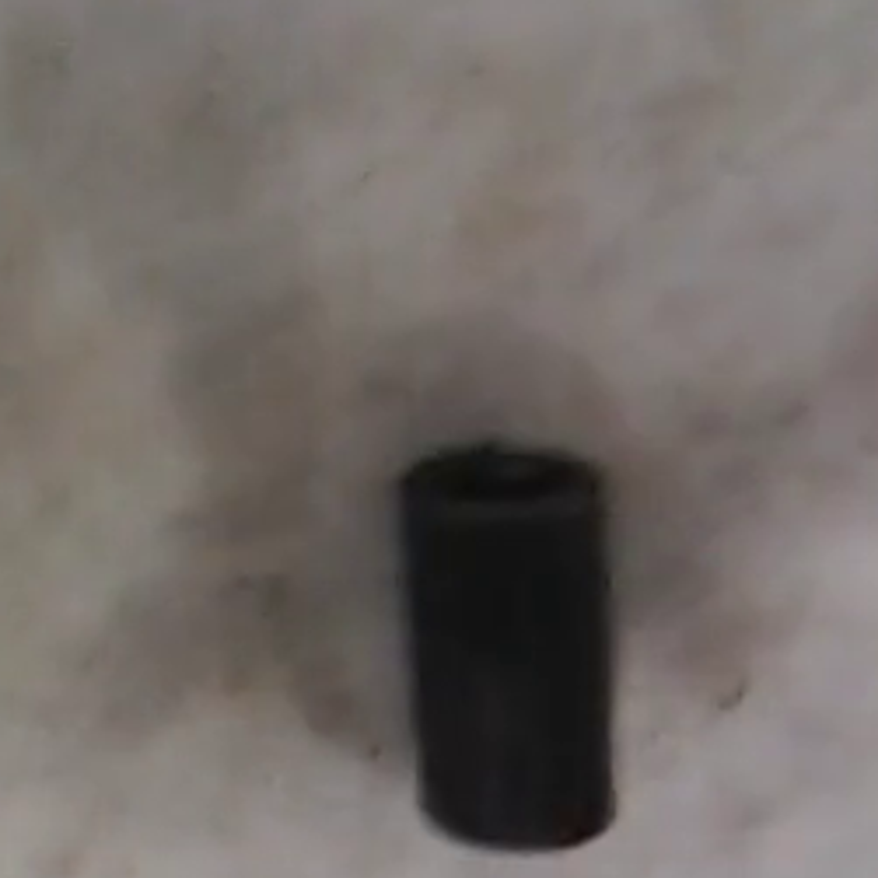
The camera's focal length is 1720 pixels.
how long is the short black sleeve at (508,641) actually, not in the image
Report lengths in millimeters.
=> Probably 36 millimeters.
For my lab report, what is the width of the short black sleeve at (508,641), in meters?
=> 0.018 meters wide.
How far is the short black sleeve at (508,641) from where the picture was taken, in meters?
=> I'd estimate 0.146 meters.
